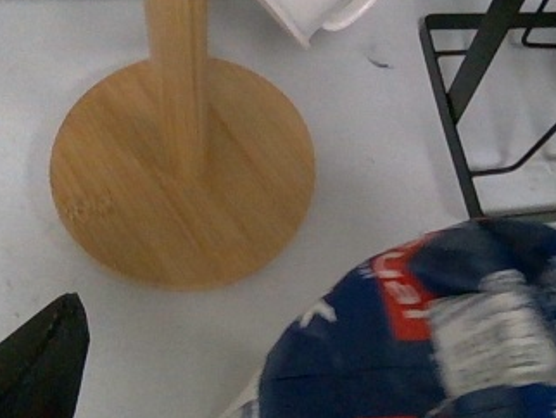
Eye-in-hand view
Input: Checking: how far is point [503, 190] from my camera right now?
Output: 0.352 m
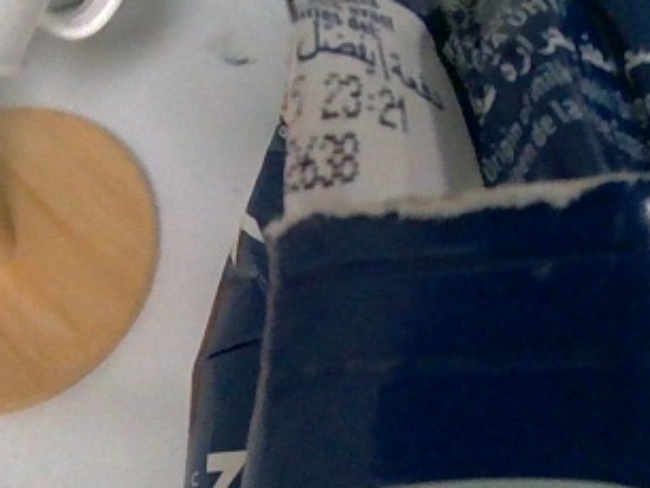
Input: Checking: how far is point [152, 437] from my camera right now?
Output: 0.294 m
